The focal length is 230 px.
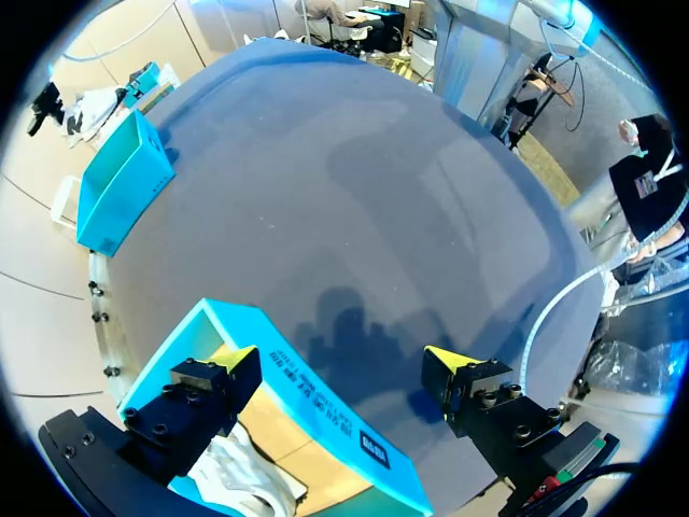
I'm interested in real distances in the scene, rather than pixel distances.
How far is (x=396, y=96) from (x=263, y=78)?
420mm

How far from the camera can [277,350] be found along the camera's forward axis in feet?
0.86

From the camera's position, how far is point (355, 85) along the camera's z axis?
0.46 meters

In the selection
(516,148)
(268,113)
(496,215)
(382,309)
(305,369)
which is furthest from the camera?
(516,148)

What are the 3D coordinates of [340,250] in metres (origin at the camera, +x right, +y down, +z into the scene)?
(-0.003, -0.020, 0.352)

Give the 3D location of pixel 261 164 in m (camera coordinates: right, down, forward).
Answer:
(-0.163, -0.198, 0.404)

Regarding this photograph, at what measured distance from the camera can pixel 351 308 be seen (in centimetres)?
33.0

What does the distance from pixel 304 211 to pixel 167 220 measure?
32.4 centimetres

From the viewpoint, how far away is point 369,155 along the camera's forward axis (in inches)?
15.59

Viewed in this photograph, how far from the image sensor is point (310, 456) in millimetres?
268

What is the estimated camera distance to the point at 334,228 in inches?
14.22

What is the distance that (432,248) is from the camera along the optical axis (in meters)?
0.35

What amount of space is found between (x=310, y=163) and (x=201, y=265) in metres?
0.28

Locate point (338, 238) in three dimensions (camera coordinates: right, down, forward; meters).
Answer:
(-0.007, -0.039, 0.357)

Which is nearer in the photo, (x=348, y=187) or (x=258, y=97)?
(x=348, y=187)

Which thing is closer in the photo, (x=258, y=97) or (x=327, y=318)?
(x=327, y=318)

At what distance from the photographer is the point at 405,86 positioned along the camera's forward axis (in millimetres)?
458

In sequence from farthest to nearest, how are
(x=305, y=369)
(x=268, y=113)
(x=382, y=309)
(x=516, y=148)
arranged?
1. (x=516, y=148)
2. (x=268, y=113)
3. (x=382, y=309)
4. (x=305, y=369)

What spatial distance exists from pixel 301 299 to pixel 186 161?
461 mm

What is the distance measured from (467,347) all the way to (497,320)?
74mm

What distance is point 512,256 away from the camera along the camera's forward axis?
33.6 centimetres

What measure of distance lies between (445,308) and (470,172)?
0.912ft

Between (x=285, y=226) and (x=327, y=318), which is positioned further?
(x=285, y=226)
